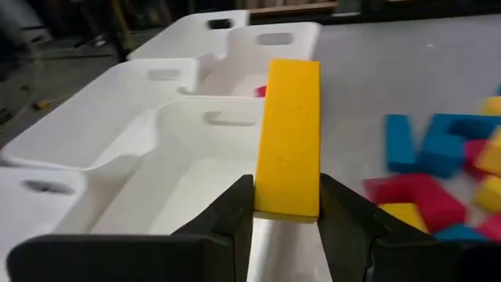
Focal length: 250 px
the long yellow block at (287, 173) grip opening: 2.4 cm
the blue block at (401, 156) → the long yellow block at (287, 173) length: 19.7 cm
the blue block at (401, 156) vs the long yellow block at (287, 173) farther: the blue block
